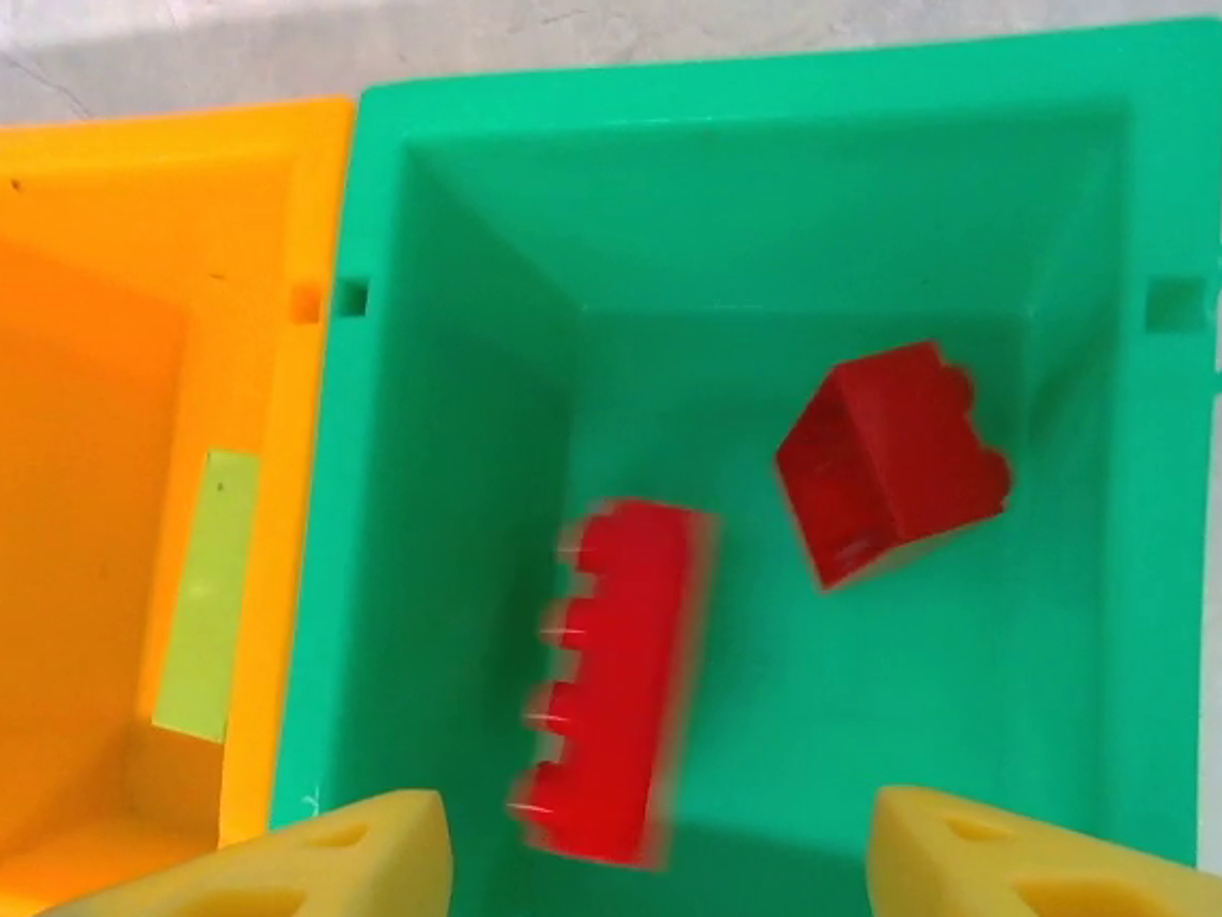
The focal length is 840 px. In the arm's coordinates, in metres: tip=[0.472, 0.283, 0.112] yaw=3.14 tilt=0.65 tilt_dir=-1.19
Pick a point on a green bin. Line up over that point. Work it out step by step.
Green bin: pixel (612, 268)
Where the gripper would land: (772, 736)
Error right in the image: about -0.022 m
Error up in the image: about 0.094 m
Image right, in the arm's axes = (cos(yaw), sin(yaw)) = (cos(3.14), sin(3.14)) = (-1.000, 0.002)
Image up, in the arm's axes = (-sin(yaw), cos(yaw)) = (-0.002, -1.000)
Move = error right * image right + error up * image up = -0.022 * (-1.000, 0.002) + 0.094 * (-0.002, -1.000) = (0.022, -0.094) m
Goal = tip + move = (0.472, 0.283) + (0.022, -0.094) = (0.494, 0.189) m
Distance to move = sqrt(0.022^2 + (-0.094)^2) = 0.097 m
Already lined up (within 0.02 m)? 0.097 >= 0.02, so no
